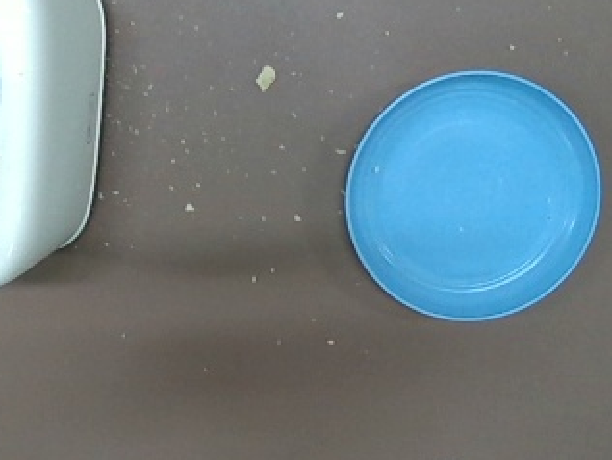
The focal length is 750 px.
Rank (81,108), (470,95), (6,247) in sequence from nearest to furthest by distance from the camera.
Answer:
(6,247) → (81,108) → (470,95)

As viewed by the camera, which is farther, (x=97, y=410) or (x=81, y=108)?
(x=97, y=410)

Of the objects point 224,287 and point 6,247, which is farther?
point 224,287

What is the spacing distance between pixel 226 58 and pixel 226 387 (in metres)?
0.278

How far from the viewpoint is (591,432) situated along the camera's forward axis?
0.658 metres

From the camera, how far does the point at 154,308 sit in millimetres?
626

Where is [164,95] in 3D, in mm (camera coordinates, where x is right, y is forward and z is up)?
(-114, 587, 108)

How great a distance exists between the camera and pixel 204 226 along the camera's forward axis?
0.612 m

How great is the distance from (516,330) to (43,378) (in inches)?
15.95

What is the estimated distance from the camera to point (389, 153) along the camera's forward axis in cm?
59.7

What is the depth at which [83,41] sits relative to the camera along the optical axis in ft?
1.669

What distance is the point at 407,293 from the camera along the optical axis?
61.3 centimetres

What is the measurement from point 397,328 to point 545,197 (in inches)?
6.30

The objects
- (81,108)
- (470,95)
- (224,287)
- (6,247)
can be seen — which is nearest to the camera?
(6,247)

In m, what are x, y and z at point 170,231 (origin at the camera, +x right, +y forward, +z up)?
(-0.113, 0.612, -0.001)

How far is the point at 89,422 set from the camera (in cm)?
64.8

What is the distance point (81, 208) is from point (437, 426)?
1.151 ft

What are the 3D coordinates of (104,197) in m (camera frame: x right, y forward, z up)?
(-0.166, 0.604, 0.027)

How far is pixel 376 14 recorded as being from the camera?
1.898 ft

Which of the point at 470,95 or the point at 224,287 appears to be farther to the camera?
the point at 224,287

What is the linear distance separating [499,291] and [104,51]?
368 mm

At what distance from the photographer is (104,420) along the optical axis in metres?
0.648

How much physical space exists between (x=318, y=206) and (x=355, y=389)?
0.531 ft
